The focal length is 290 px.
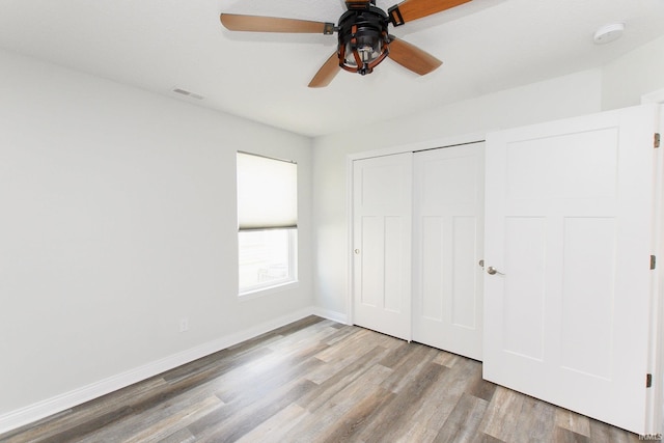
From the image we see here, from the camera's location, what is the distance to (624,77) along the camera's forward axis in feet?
6.61

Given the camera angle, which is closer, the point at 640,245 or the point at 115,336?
the point at 640,245

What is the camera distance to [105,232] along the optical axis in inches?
91.7

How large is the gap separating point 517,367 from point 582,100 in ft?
6.99

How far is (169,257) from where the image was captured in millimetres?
2709

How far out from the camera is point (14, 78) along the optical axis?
1.94 meters

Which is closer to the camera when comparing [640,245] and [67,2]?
[67,2]

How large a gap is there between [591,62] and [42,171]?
397 cm

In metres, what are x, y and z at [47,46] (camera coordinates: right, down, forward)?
(-1.81, -1.12, 1.86)

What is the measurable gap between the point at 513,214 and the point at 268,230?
258 cm

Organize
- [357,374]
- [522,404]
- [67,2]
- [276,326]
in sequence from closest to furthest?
[67,2] < [522,404] < [357,374] < [276,326]

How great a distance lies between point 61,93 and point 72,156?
444 mm

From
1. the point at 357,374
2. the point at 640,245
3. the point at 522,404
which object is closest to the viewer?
the point at 640,245

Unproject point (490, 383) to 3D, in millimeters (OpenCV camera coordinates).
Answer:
(1302, 1332, 2406)

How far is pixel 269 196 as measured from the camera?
3604 millimetres

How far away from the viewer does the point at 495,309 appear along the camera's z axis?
2.38 meters

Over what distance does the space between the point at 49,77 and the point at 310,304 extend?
3.45 m

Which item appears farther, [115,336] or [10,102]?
[115,336]

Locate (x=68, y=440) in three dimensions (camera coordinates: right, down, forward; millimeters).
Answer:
(-1652, 1375, 1836)

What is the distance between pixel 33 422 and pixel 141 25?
105 inches

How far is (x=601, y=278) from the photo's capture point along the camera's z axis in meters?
1.95

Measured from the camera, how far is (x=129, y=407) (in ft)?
7.06

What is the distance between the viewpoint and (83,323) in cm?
223
